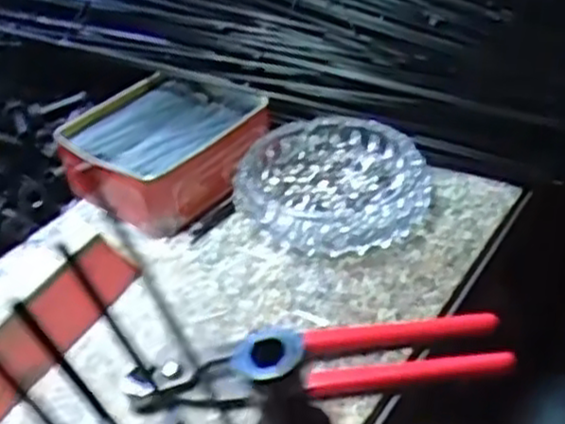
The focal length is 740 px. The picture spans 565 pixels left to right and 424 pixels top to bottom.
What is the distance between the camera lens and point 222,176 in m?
0.513

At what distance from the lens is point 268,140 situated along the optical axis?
0.528 meters

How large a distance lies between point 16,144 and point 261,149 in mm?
178

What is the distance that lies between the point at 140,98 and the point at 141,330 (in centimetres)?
19.6

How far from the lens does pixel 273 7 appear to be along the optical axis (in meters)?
0.581

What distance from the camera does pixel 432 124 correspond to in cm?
51.6

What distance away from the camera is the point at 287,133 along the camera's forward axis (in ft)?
1.761

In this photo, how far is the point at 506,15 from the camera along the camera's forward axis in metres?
0.589

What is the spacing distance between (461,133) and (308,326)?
7.28 inches

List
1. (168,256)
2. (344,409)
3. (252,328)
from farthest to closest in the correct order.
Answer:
1. (168,256)
2. (252,328)
3. (344,409)

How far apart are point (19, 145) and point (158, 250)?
0.146 metres

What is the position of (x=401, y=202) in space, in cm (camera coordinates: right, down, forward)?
(7.5, -0.6, 46.4)

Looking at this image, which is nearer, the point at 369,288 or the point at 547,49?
the point at 369,288

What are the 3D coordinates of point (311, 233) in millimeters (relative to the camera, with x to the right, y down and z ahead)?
(18, 13, 452)

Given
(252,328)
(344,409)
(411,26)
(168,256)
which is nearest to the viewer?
(344,409)

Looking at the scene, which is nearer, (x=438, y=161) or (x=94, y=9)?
(x=438, y=161)

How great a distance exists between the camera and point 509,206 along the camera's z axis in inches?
19.92

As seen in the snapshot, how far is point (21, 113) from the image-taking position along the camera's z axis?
0.561 metres

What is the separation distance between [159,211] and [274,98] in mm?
119

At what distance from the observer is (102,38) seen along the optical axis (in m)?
0.578

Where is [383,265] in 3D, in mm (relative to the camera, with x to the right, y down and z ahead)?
(62, 33, 456)

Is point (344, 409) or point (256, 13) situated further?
point (256, 13)

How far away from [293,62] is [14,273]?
24.2 cm
